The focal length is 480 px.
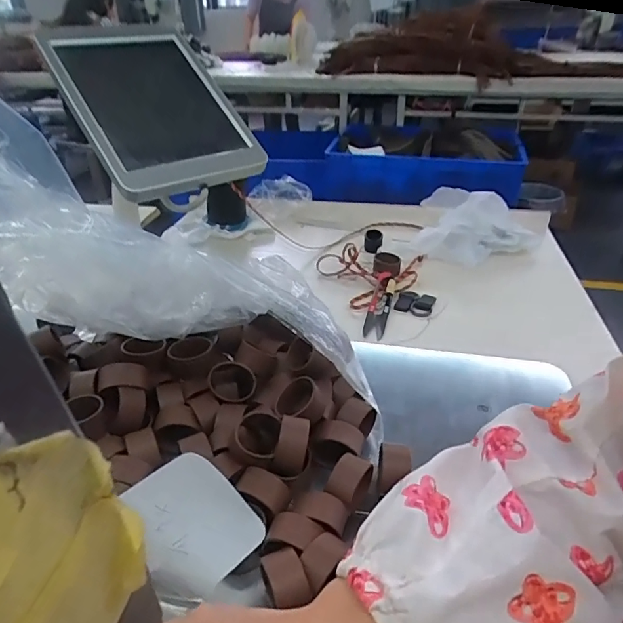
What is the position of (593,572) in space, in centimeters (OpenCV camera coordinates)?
(12.8, 11.9, 21.7)

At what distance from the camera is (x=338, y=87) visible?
240.9 centimetres

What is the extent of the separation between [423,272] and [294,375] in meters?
0.269

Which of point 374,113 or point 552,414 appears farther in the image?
point 374,113

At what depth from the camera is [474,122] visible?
262.7cm

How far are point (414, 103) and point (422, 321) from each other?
212.5cm

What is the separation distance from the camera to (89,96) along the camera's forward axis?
1.398 ft

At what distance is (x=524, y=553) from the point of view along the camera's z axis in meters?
0.198

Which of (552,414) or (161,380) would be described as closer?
(552,414)

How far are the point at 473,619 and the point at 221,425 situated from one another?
0.626ft

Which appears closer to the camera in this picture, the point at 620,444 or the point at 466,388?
the point at 620,444

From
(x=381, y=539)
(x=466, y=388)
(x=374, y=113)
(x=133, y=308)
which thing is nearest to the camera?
(x=381, y=539)

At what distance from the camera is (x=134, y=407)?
328 millimetres

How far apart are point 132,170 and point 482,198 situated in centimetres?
43.0

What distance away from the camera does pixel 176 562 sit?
0.250 metres

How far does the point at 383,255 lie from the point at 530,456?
0.379 metres

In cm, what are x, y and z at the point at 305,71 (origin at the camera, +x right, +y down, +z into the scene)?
(-3.0, -116.7, 232.6)

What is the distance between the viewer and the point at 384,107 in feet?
7.841

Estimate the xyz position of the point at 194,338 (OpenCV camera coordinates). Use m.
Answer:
(-0.091, 0.021, 0.372)

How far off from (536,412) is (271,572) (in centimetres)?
17.4

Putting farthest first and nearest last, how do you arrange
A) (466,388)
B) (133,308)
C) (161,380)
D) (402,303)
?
(402,303)
(466,388)
(161,380)
(133,308)

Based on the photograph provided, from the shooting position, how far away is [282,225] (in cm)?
71.1

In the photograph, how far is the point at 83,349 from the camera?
15.32 inches
